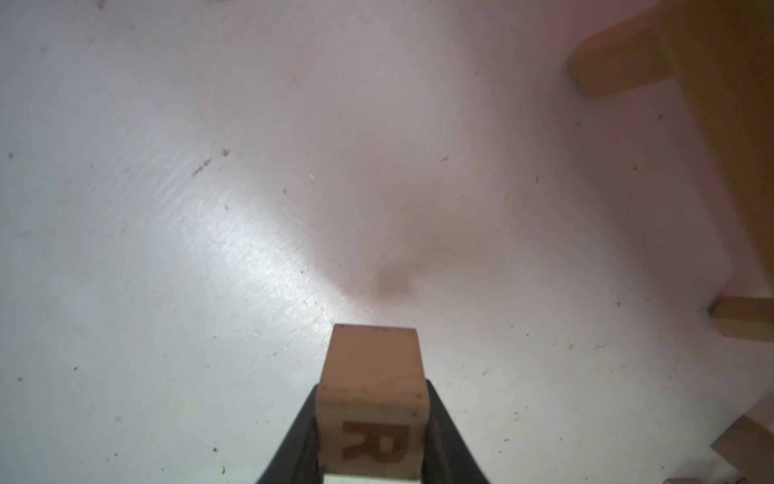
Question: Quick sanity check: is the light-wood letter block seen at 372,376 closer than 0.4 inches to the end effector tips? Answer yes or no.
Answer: No

